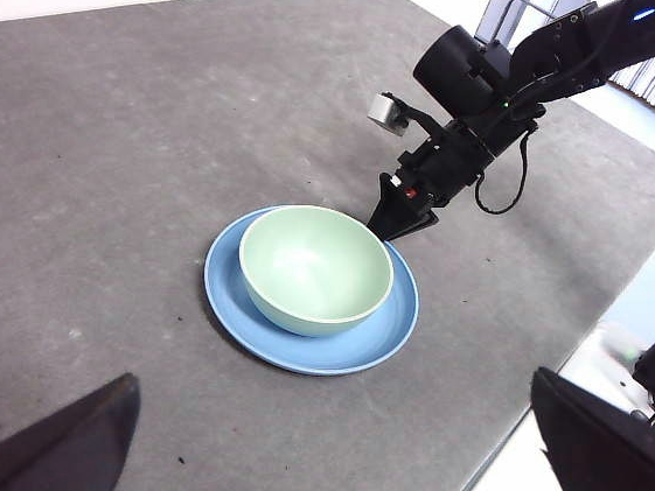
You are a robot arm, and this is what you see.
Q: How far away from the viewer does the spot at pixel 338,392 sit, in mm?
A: 439
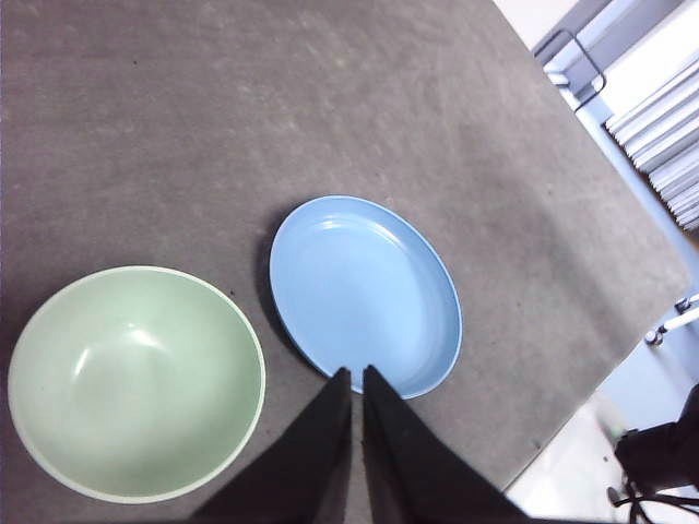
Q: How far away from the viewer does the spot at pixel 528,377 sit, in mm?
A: 532
